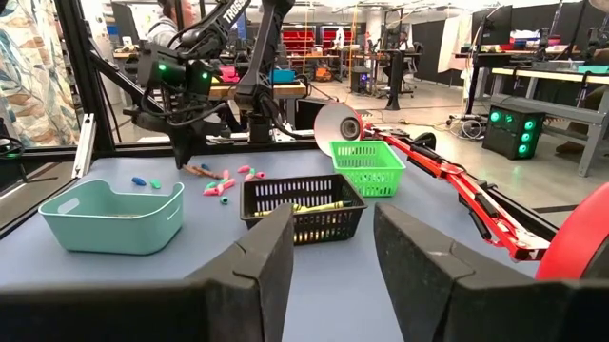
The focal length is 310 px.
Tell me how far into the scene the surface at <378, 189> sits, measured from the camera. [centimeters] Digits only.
51.0
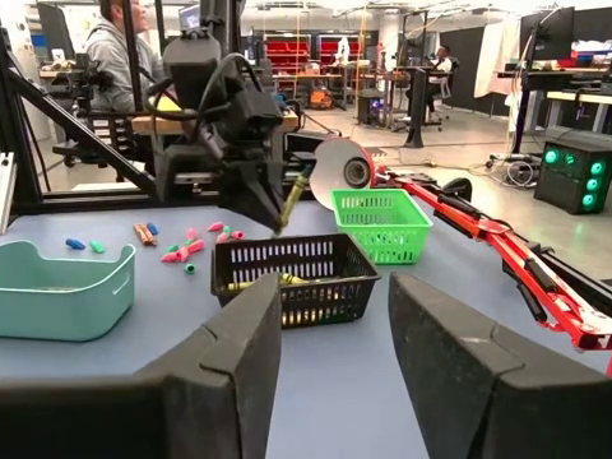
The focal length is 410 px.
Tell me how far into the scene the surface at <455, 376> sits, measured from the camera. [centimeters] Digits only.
7.1
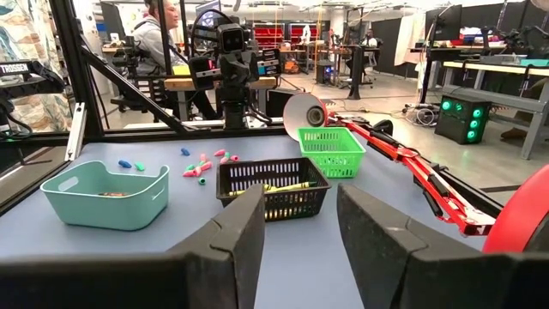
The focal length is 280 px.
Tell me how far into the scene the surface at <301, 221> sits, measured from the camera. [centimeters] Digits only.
39.8
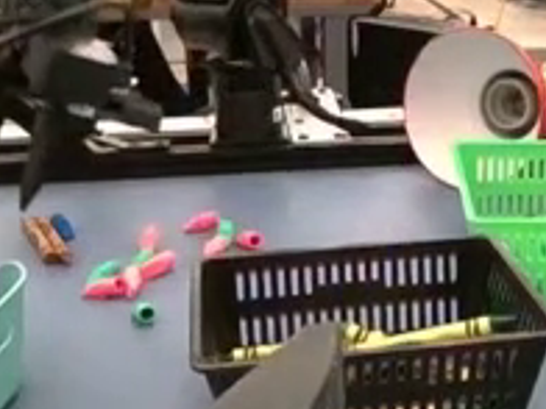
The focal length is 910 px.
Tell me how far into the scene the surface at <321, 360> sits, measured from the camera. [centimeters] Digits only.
9.2
